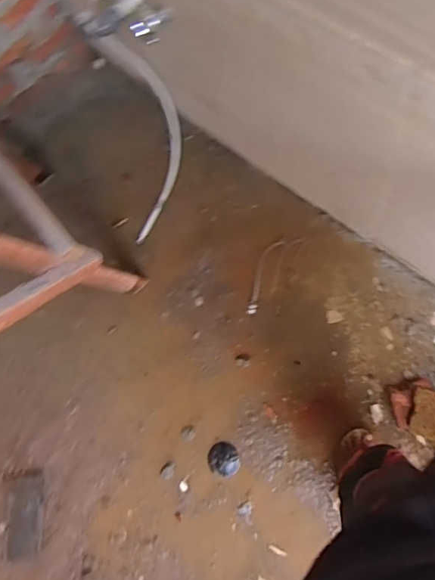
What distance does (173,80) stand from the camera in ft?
4.053

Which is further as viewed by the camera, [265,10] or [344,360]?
[344,360]

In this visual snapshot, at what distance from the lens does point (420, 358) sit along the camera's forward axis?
1245 mm

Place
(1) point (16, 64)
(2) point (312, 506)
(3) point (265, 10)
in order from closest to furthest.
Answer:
1. (3) point (265, 10)
2. (2) point (312, 506)
3. (1) point (16, 64)

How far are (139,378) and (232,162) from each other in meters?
0.718

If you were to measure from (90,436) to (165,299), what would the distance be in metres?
0.412

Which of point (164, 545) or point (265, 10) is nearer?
point (265, 10)

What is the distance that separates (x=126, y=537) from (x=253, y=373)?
1.637 ft

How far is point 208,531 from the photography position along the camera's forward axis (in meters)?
1.263

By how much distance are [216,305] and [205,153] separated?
50.5cm

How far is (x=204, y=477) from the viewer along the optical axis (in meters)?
1.294

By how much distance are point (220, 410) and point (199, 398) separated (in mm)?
67

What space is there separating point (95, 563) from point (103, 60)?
58.71 inches

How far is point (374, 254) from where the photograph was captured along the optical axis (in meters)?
1.307

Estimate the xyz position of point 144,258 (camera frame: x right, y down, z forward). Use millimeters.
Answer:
(-221, -104, 1444)

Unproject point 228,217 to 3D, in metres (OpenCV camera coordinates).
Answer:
(0.036, -0.231, 1.424)

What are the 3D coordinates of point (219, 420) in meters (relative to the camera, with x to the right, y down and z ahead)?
(0.012, 0.333, 1.307)

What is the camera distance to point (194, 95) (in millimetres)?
1220

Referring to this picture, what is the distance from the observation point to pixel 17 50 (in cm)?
136.5

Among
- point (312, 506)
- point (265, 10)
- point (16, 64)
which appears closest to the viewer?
point (265, 10)

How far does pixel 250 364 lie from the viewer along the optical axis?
1.320m

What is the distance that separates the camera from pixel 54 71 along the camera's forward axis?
4.888 feet

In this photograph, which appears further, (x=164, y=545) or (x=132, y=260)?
(x=132, y=260)
